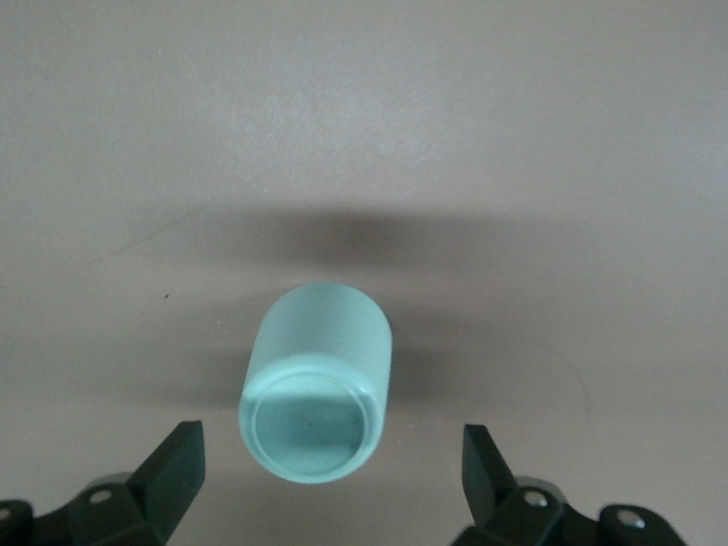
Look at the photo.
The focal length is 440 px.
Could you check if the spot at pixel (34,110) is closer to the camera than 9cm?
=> no
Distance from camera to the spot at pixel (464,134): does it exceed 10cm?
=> yes
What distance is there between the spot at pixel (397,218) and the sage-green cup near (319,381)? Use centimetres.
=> 10.2cm
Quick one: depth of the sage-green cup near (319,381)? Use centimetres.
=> 16.9cm
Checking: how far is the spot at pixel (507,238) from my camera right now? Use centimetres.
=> 23.7cm
